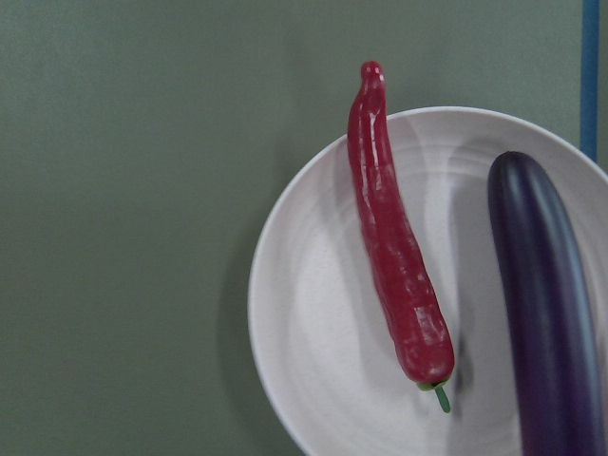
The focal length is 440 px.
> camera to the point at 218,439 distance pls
roughly 10.1 inches
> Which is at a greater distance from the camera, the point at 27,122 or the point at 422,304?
the point at 27,122
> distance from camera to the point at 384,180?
roughly 9.2 inches
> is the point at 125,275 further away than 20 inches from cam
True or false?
false
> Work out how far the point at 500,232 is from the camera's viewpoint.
roughly 9.2 inches
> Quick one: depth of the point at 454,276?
roughly 9.9 inches
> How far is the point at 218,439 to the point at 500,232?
roughly 7.8 inches
